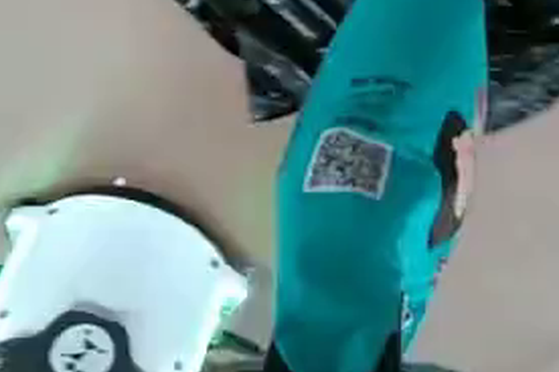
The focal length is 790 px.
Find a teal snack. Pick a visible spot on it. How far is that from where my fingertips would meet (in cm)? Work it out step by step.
Where the fingertips would meet: at (346, 328), depth: about 15.6 cm
Teal snack: at (377, 168), depth: about 12.9 cm
Ahead = object depth - fingertip depth = 12.9 - 15.6 = -2.7 cm
Right of the fingertips: about 0.6 cm
Down from the fingertips: about -3.5 cm
Total distance = sqrt(ahead^2 + right^2 + down^2) = sqrt((-2.7)^2 + 0.6^2 + (-3.5)^2) = 4.5 cm
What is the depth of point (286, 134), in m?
0.50
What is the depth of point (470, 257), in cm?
57.3
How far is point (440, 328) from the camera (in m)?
0.65
